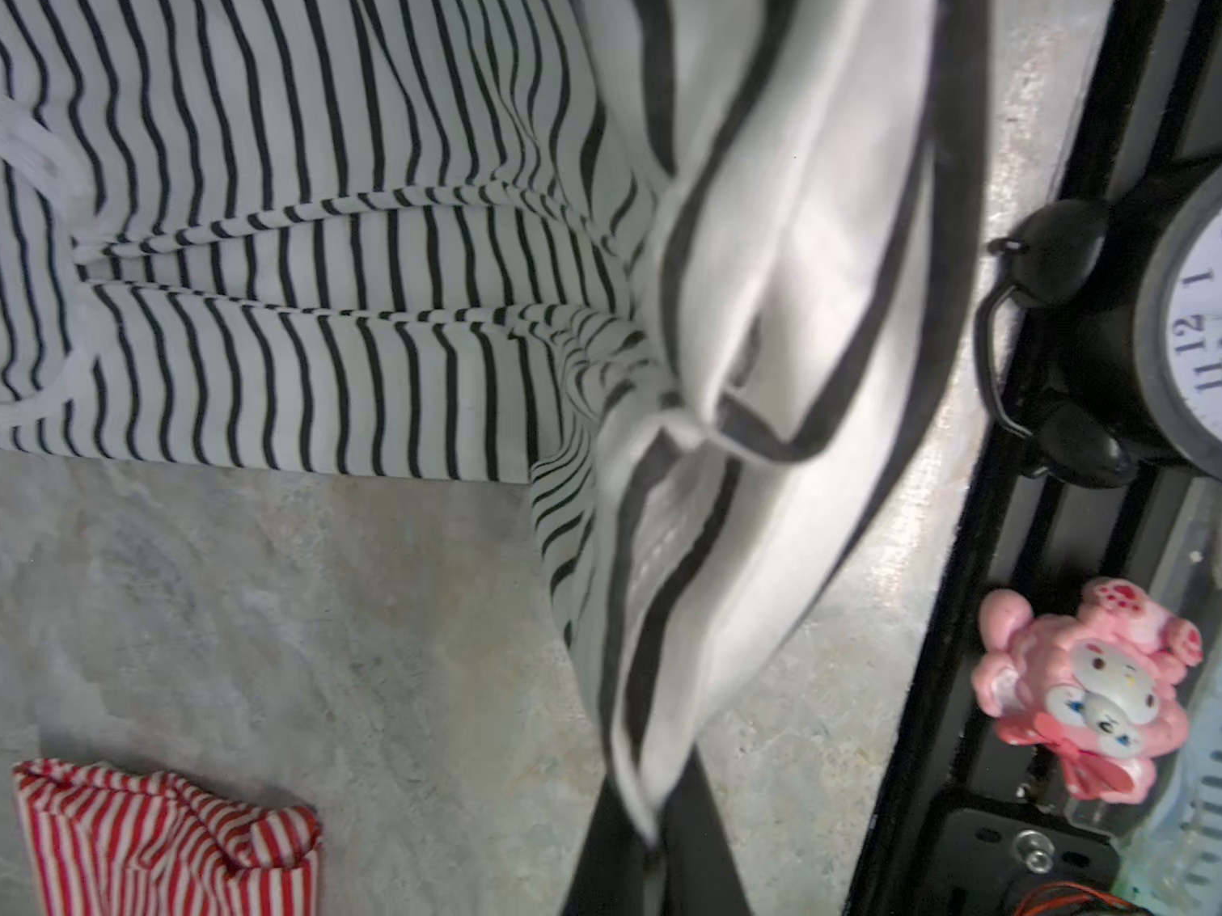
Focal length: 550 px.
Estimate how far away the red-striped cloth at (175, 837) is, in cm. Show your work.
Physical size ≈ 16.5 cm
Edge pixels: (26, 837), (319, 837)
Apparent size = 319 - 26 = 293 px
Depth = focal length × physical size / apparent size = 550 × 16.5 / 293 = 31.0 cm
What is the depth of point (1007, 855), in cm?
23.0
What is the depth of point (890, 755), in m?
0.24
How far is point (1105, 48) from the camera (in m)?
0.18
